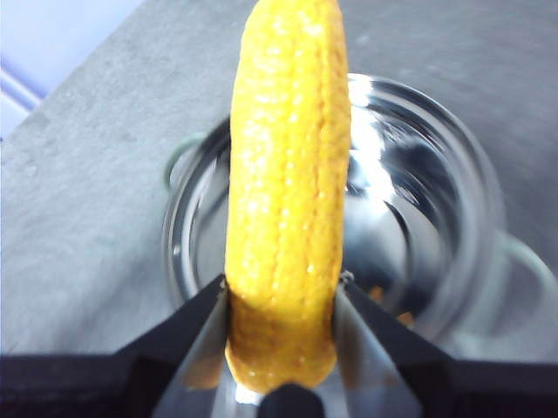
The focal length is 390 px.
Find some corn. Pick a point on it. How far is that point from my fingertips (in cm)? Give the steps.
Where the fingertips would meet: pixel (285, 283), depth ~ 13.4 cm
Corn: pixel (287, 174), depth ~ 10.8 cm
Forward = object depth - fingertip depth = 10.8 - 13.4 = -2.6 cm
Right of the fingertips ~ 0.0 cm
Down from the fingertips ~ -3.5 cm
Straight-line distance = sqrt(forward**2 + right**2 + down**2) = sqrt((-2.6)**2 + 0.0**2 + (-3.5)**2) = 4.4 cm
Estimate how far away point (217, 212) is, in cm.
34.2
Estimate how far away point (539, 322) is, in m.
0.319
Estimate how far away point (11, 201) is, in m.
0.568
